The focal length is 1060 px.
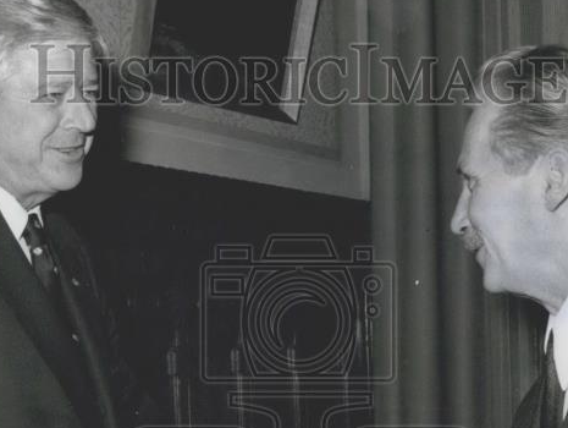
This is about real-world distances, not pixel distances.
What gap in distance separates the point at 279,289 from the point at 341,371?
265 mm

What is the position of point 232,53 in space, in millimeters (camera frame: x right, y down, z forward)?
(-105, -326, 2215)

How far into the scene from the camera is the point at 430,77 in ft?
8.85

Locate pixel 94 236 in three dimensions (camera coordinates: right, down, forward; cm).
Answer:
(-33, 4, 185)

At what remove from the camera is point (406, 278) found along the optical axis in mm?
2675

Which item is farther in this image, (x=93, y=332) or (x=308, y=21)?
(x=308, y=21)

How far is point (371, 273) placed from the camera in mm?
2777

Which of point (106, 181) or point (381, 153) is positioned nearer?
point (106, 181)

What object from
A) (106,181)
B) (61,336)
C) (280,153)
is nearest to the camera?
(61,336)

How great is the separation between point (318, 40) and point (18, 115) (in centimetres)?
127

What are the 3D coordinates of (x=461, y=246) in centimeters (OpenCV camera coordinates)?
(44, 8, 264)

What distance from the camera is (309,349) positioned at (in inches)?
97.1

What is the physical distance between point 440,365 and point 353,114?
2.17 ft

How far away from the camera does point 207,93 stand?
84.8 inches

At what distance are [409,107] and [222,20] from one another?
0.71 meters

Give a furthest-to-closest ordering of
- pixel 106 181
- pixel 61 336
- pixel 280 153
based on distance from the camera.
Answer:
1. pixel 280 153
2. pixel 106 181
3. pixel 61 336

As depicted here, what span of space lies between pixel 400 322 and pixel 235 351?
62cm

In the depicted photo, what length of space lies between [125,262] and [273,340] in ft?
1.70

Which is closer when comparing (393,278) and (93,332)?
(93,332)

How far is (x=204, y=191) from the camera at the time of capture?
2.13 m

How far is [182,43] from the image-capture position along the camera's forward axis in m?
2.08

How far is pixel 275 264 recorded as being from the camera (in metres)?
2.51

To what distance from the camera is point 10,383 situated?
130 centimetres
